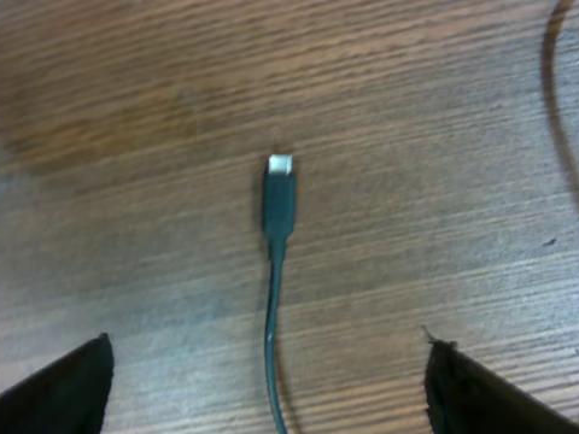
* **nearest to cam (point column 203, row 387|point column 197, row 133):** point column 197, row 133
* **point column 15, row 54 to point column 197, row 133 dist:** 6.9 centimeters
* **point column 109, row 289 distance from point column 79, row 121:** 6.8 centimeters
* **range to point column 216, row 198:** 14.9 centimeters
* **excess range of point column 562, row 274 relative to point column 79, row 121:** 2.5 centimeters
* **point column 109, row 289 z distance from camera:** 15.8 centimeters
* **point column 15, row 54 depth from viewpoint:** 13.2 centimeters
